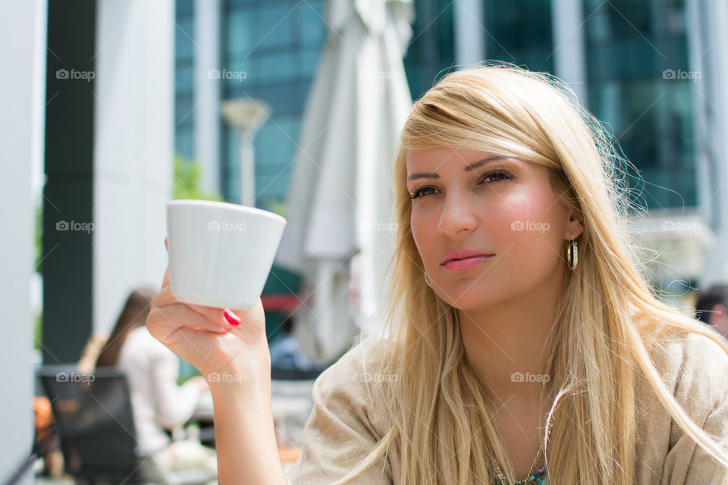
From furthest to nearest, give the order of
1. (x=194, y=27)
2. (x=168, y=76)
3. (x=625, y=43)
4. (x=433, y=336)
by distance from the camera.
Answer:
1. (x=194, y=27)
2. (x=625, y=43)
3. (x=168, y=76)
4. (x=433, y=336)

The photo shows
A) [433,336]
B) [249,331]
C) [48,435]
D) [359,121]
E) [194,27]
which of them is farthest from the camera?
[194,27]

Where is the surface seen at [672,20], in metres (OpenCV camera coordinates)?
(8.93, -6.42, 17.06)

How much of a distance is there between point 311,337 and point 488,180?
3126mm

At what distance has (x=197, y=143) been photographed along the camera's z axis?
25.5 meters

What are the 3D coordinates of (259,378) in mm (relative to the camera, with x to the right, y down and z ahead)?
(-206, 269, 1164)

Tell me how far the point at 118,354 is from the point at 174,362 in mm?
344

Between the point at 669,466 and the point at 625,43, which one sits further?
the point at 625,43

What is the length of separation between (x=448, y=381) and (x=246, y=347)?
56 cm

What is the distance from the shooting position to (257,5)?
25.7 m

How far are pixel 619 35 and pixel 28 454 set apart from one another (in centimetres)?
1847

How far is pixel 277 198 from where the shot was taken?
80.4ft

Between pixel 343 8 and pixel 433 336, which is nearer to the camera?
pixel 433 336

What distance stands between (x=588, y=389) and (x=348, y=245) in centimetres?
258

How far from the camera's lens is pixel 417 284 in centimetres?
161

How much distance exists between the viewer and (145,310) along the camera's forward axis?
12.2ft

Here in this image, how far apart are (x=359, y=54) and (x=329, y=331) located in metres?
1.87

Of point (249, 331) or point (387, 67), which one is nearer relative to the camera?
point (249, 331)

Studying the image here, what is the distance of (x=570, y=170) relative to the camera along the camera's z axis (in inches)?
54.5

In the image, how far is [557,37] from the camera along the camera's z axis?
57.7 ft

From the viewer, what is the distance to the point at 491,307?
1.44m

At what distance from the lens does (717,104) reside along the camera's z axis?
27.6 ft

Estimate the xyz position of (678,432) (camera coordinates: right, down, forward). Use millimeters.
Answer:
(669, 405, 1255)
